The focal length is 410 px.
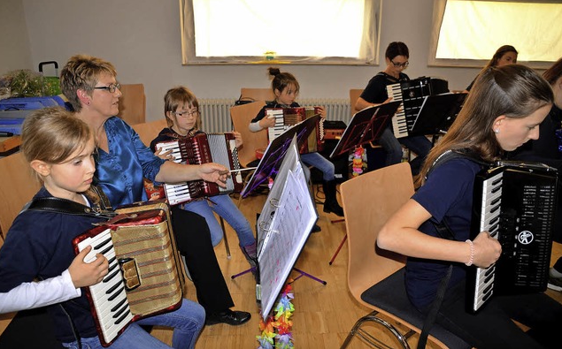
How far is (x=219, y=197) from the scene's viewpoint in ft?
8.64

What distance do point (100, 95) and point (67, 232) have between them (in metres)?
0.86

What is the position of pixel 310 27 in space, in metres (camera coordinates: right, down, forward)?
(0.36, -1.84, 5.08)

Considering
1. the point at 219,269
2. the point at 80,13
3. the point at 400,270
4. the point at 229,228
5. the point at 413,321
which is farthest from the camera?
the point at 80,13

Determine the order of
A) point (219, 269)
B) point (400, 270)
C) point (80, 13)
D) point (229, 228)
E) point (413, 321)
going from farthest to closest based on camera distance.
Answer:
point (80, 13), point (229, 228), point (219, 269), point (400, 270), point (413, 321)

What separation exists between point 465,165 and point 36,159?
55.7 inches

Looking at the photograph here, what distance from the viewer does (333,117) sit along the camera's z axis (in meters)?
5.46

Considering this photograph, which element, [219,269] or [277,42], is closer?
[219,269]

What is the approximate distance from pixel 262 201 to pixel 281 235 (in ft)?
9.33

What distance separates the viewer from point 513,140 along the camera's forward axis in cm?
145

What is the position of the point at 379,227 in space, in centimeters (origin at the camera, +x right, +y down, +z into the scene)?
(44, 24, 184)

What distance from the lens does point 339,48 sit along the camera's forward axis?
519 centimetres

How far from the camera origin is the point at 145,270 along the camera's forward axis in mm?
1426

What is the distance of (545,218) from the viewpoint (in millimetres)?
1442

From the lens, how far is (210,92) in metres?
5.32

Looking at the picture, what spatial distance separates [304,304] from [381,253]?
0.86 m

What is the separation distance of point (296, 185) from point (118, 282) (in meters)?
0.70

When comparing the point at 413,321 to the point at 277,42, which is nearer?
the point at 413,321

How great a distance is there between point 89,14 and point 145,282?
4.61 metres

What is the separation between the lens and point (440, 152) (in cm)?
146

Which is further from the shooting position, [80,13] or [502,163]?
[80,13]

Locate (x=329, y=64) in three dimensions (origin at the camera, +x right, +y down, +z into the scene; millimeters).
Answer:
(630, -1421, 5265)

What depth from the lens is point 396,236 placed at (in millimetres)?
1324
